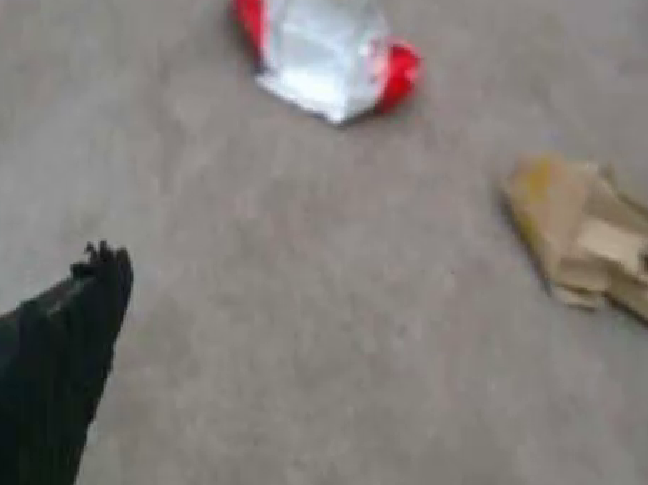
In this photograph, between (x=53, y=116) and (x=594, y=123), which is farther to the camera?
(x=594, y=123)

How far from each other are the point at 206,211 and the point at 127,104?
0.09 meters

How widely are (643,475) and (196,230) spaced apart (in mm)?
297

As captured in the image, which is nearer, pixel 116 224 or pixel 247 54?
pixel 116 224

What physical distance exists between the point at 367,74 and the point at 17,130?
240 millimetres

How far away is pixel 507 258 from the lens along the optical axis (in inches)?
19.26

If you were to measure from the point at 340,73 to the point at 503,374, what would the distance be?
0.21 m

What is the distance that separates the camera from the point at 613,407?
17.21 inches

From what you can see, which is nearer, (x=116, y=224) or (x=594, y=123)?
(x=116, y=224)

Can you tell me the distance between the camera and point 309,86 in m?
0.52

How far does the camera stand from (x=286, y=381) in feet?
1.27

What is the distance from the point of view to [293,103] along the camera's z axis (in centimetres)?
52.6

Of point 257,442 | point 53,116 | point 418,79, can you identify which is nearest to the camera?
point 257,442

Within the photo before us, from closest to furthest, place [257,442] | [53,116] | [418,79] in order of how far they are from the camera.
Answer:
1. [257,442]
2. [53,116]
3. [418,79]

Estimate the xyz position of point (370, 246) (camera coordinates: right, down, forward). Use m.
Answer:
(0.032, 0.002, 0.463)

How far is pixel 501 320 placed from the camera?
456 millimetres

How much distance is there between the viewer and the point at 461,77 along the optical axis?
1.985 ft

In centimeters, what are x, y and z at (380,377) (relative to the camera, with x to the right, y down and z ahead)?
(3.4, 6.0, 40.6)

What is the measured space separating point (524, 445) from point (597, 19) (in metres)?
0.46

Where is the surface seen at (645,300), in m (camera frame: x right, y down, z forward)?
(0.227, 0.031, 0.477)

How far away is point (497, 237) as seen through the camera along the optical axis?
500 mm

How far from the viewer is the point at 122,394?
360mm

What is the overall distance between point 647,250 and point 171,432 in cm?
33.2
